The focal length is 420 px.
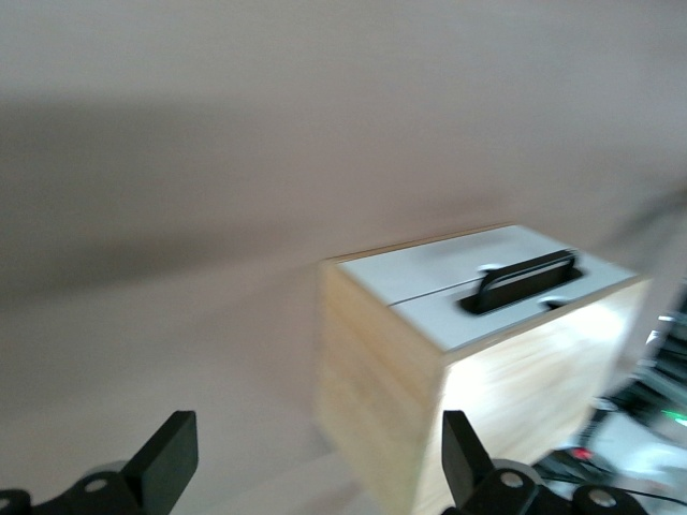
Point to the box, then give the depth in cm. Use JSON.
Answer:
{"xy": [386, 366], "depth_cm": 40.8}

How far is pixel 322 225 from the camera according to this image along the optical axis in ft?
1.530

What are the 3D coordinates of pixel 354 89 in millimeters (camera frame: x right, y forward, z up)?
(8, 416, 173)

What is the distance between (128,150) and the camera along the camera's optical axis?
1.081 ft

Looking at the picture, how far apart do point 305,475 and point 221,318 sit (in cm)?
36.2

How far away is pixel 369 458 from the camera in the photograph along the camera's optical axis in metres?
0.472

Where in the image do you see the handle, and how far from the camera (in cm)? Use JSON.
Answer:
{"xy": [523, 279], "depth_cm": 44.3}

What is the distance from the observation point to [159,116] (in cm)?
33.1

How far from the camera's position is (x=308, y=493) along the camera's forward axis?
0.690 m

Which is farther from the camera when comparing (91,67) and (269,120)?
(269,120)

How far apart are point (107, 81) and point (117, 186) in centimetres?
7.9

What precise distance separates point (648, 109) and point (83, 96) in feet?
2.933

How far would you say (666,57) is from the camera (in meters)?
0.713

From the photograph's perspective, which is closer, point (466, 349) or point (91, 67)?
point (91, 67)

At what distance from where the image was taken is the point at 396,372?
397 mm

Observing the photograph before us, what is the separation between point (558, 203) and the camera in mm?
726

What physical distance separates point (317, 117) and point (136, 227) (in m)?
0.196

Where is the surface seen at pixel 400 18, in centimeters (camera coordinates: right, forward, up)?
(5.4, 41.0, 24.2)
